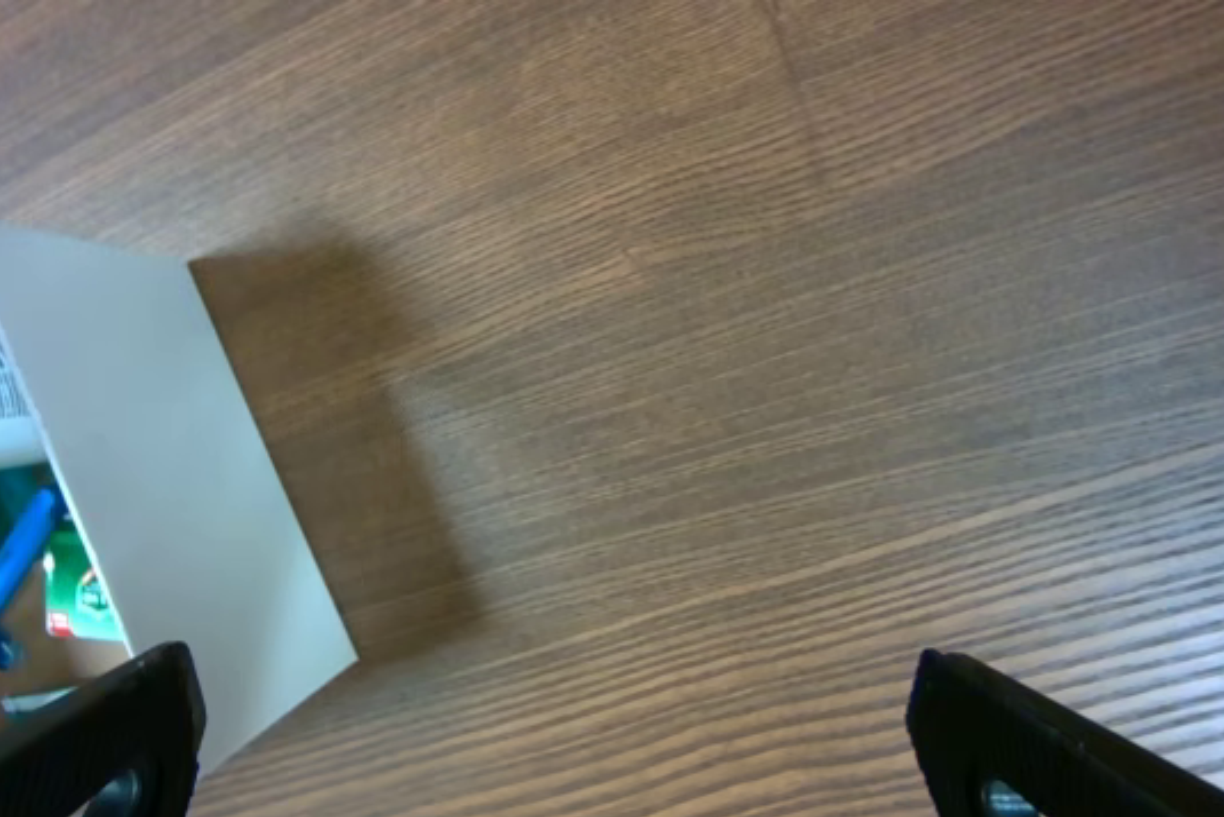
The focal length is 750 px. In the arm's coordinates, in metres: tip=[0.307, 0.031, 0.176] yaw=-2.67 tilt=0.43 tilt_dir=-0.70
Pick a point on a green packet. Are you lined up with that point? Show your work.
Green packet: at (81, 614)
Going straight down, the gripper lands at: (665, 486)
Offset right in the image: about -0.235 m
Offset up in the image: about -0.058 m
Image right, in the arm's axes = (cos(yaw), sin(yaw)) = (cos(-2.67), sin(-2.67)) = (-0.891, -0.454)
Image up, in the arm's axes = (-sin(yaw), cos(yaw)) = (0.454, -0.891)
Move = offset right * image right + offset up * image up = -0.235 * (-0.891, -0.454) + (-0.058) * (0.454, -0.891) = (0.183, 0.158) m
Goal = tip + move = (0.307, 0.031) + (0.183, 0.158) = (0.490, 0.189) m
Distance to move = sqrt(0.183^2 + 0.158^2) = 0.242 m
Lined up (within 0.02 m)? 0.242 >= 0.02, so no
